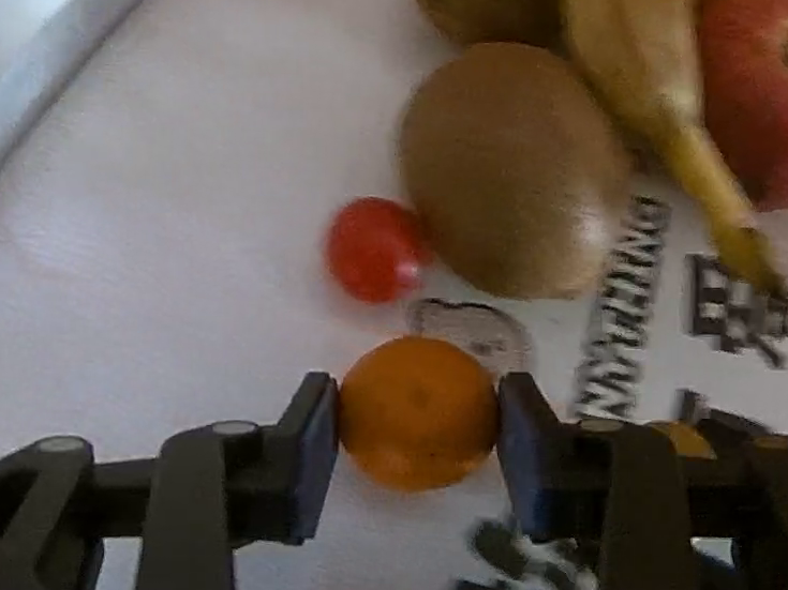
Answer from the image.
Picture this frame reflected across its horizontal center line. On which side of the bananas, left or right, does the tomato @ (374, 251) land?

left

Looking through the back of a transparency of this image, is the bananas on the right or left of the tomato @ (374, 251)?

left

